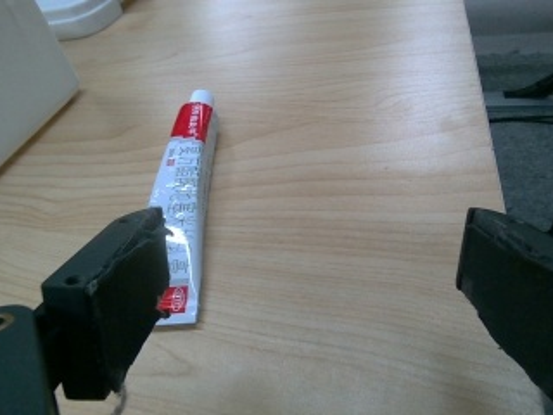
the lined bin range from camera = lined bin not found
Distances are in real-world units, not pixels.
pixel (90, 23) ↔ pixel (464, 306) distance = 404 mm
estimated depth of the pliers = not found
